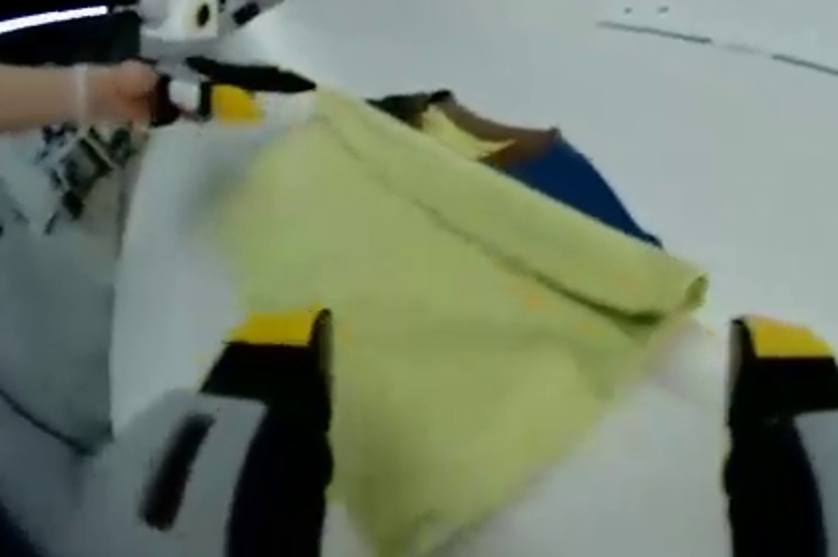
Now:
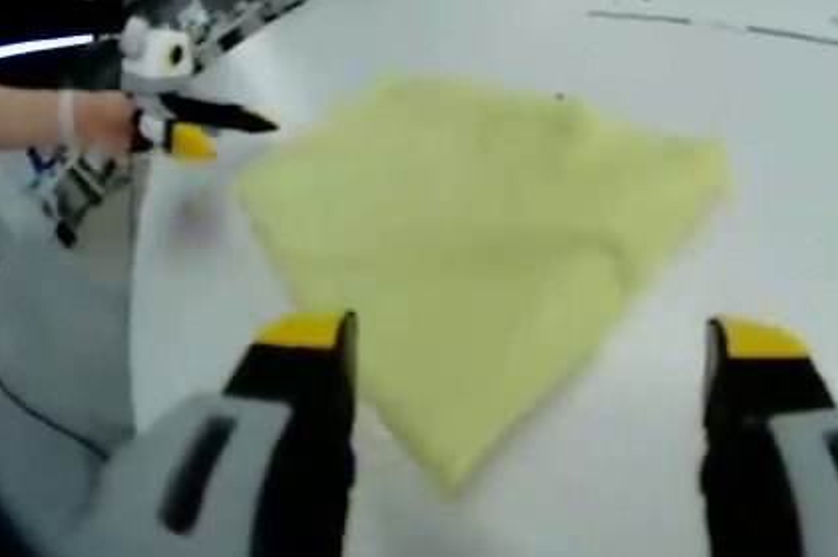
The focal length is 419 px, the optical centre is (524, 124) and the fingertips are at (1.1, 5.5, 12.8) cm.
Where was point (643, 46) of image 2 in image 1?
[653, 72]
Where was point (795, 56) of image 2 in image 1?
[823, 99]
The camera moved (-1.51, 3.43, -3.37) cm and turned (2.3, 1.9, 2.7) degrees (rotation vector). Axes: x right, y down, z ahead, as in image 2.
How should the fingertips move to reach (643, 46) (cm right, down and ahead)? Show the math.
Same point in image 1: (653, 72)
Lens distortion: small
Without the rotation = (653, 72) rotated by (-2.3, -1.9, -2.7) degrees = (635, 84)
Disparity in y = 84 - 46 = 38 px
Pixels from centre = 84 - 124 = -40 px
Depth = (focal length * move down - pixels from centre * move ahead) / disparity = (419 * 3.43 - (-40) * (-3.37)) / 38 = (1437.17 - 134.8) / 38 = 1302.37 / 38 = 34.3 cm
Right of the camera ≈ 10.2 cm
Down from the camera ≈ -6.6 cm
Offset = (right, down, depth) - fingertips = (10.2, -6.6, 34.3) - (1.1, 5.5, 12.8) = (9.1, -12.1, 21.5) cm
Would closing now pinch that exact spot? no
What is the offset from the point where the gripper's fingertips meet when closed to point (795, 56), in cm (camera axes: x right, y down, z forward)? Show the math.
Same point in image 1: (823, 99)
Lens distortion: too large to triangulate
Estimated depth ≈ 26.9 cm
Right of the camera ≈ 20.7 cm
Down from the camera ≈ -5.2 cm
Offset = (right, down, depth) - fingertips = (20.7, -5.2, 26.9) - (1.1, 5.5, 12.8) = (19.6, -10.7, 14.1) cm
Would closing now pinch that exact spot? no
